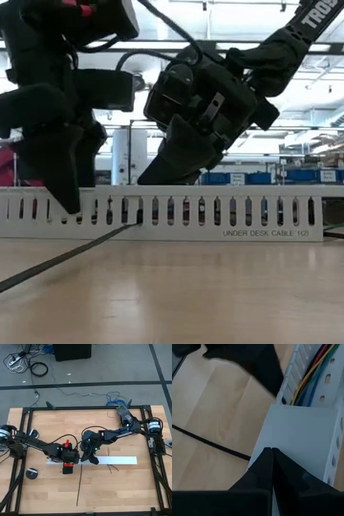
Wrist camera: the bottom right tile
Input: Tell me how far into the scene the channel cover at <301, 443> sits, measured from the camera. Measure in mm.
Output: Estimated at 100 millimetres.
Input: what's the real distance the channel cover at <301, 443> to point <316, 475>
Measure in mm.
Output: The distance is about 20 millimetres.
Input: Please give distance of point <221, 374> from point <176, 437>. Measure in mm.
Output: Looks like 113 millimetres.
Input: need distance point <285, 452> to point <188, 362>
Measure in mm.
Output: About 283 millimetres, straight-line.
